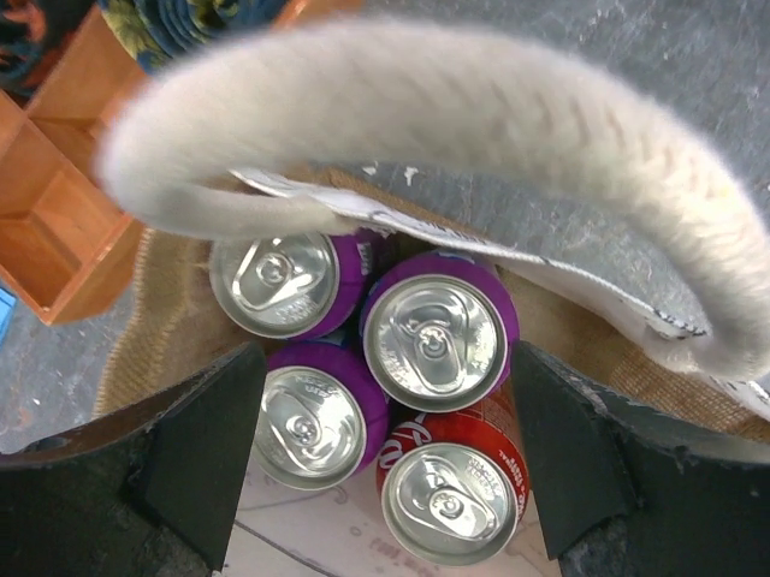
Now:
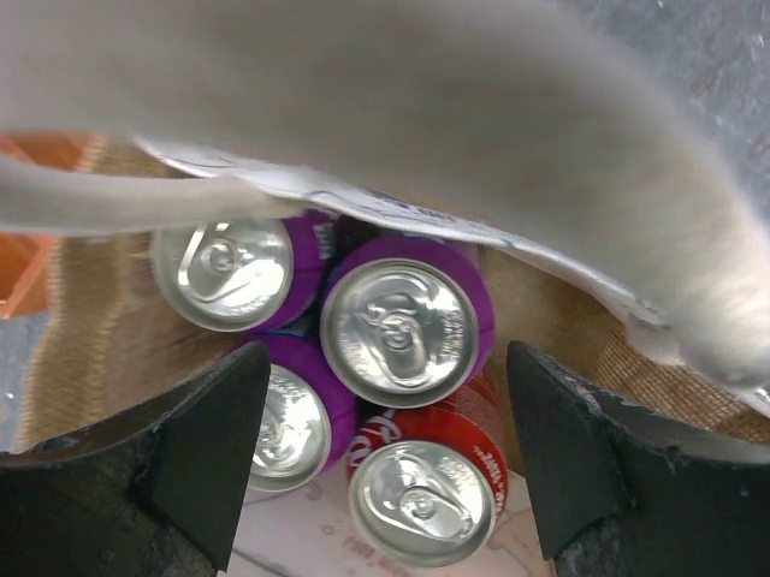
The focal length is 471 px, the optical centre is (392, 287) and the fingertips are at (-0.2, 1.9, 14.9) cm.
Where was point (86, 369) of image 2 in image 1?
[147, 368]
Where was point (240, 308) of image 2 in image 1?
[287, 317]
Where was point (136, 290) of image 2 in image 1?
[195, 297]
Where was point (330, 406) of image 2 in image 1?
[365, 411]
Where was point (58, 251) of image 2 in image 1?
[143, 257]
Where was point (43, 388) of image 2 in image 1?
[116, 382]
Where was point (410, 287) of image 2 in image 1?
[446, 301]
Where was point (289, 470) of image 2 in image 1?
[324, 470]
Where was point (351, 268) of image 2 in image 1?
[391, 283]
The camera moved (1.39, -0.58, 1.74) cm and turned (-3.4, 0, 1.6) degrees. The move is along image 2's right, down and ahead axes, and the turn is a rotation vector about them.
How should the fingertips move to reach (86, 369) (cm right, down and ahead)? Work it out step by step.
Match in image 1: (147, 368)
Lens distortion: small
Without the rotation = (147, 368) rotated by (3.4, 0, -1.6) degrees = (151, 346)
Disparity in x = 151 - 86 = 65 px
Pixels from centre = 151 - 392 = -241 px
Depth = (focal length × move right - pixels from centre × move ahead) / disparity = (471 × 1.39 - (-241) × 1.74) / 65 = (654.69 - (-419.34)) / 65 = 1074.03 / 65 = 16.5 cm
Right of the camera ≈ -10.9 cm
Down from the camera ≈ 2.9 cm
From the fingertips = (right, down, depth) - fingertips = (-10.9, 2.9, 16.5) - (-0.2, 1.9, 14.9) = (-10.7, 1.0, 1.6) cm
Would the fingertips close on that exact spot? no
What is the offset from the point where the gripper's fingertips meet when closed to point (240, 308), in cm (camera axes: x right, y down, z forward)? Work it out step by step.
Match in image 1: (287, 317)
Lens distortion: small
Without the rotation = (287, 317) rotated by (3.4, 0, -1.6) degrees = (288, 292)
Disparity in x = 288 - 240 = 48 px
Pixels from centre = 288 - 392 = -104 px
Depth = (focal length × move right - pixels from centre × move ahead) / disparity = (471 × 1.39 - (-104) × 1.74) / 48 = (654.69 - (-180.96)) / 48 = 835.65 / 48 = 17.4 cm
Right of the camera = (x - centre x) × depth / focal length = (240 - 392) × 17.4 / 471 = -5.6 cm
Down from the camera = (y - centre y) × depth / focal length = (308 - 287) × 17.4 / 471 = 0.8 cm
From the fingertips = (right, down, depth) - fingertips = (-5.6, 0.8, 17.4) - (-0.2, 1.9, 14.9) = (-5.4, -1.1, 2.5) cm
Would the fingertips close on that exact spot? no
